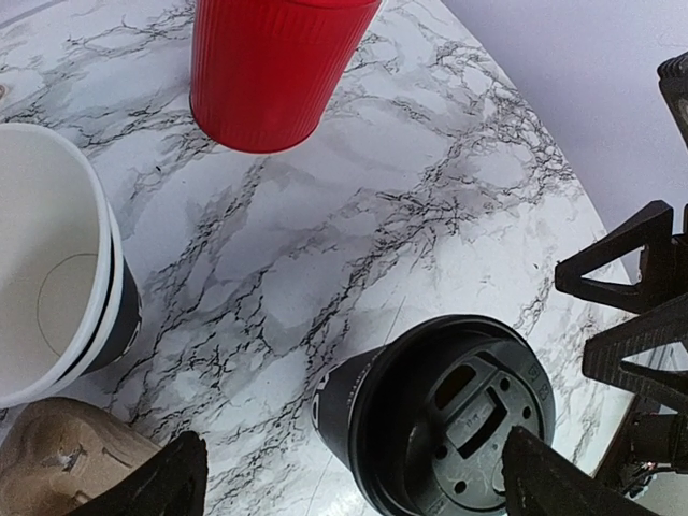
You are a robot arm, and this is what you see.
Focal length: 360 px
Report the depth value at the point at x=485, y=343. Measure in mm. Digits only. -> 115
Distance of the point at x=112, y=339 relative to the point at x=205, y=233 in mm? Digits only. -> 116
what depth is the point at x=275, y=52 at
Measure in mm. Digits only. -> 159
